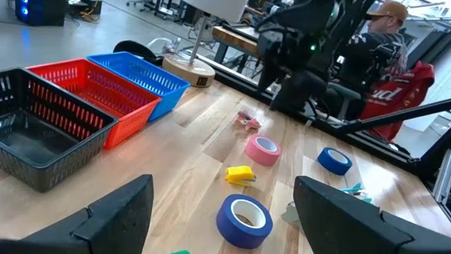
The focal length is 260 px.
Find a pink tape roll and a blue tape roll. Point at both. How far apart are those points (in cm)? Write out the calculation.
Pink tape roll: pixel (263, 149), depth ≈ 45.7 cm
Blue tape roll: pixel (243, 234), depth ≈ 28.5 cm
Gap across the image ≈ 11.0 cm
Depth gap = 45.7 - 28.5 = 17.2 cm
Total distance = √(gap across the image² + depth gap²) = √(11.0² + 17.2²) = 20.4 cm
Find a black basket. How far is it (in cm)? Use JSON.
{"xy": [14, 118], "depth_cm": 33.9}
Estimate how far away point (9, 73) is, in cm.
31.7
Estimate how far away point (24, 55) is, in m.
2.378
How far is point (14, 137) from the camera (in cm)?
31.5
